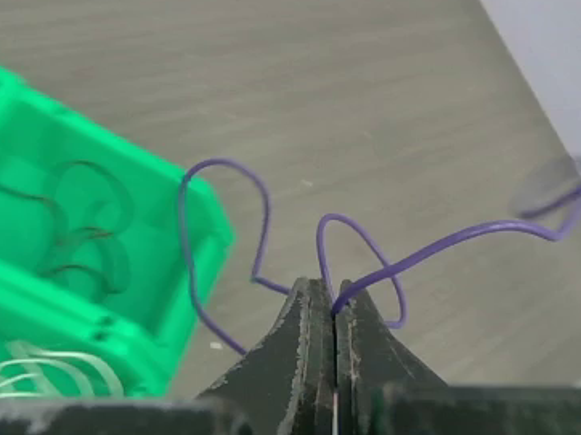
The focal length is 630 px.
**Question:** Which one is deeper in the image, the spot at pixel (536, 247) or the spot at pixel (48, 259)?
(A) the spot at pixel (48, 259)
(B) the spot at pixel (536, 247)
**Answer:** (B) the spot at pixel (536, 247)

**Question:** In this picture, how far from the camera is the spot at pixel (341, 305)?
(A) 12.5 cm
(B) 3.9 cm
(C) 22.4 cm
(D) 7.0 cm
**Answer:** (A) 12.5 cm

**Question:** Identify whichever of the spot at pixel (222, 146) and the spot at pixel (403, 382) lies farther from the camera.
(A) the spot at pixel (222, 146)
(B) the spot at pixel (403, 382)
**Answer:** (A) the spot at pixel (222, 146)

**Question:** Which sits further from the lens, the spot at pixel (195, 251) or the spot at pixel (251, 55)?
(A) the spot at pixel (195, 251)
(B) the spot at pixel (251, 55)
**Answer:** (B) the spot at pixel (251, 55)

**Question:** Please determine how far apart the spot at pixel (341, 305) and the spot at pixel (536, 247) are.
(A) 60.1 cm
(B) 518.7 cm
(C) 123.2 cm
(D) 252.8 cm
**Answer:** (A) 60.1 cm

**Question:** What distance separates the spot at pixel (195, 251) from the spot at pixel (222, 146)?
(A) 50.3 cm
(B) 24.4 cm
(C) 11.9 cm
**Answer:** (C) 11.9 cm

